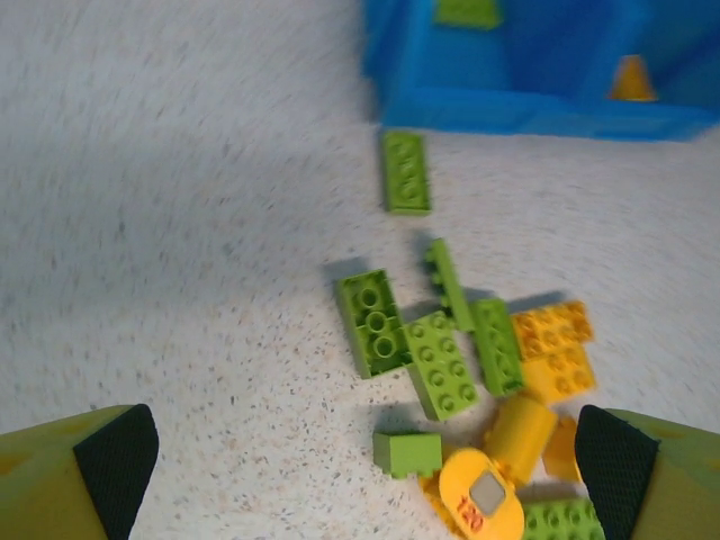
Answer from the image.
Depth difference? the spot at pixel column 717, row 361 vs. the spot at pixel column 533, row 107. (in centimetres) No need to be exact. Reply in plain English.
I'd say 5 cm.

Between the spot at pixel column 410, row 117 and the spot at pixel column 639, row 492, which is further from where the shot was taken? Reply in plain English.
Probably the spot at pixel column 410, row 117.

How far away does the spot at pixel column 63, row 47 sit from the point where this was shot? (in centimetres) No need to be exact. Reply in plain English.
That's 29 cm.

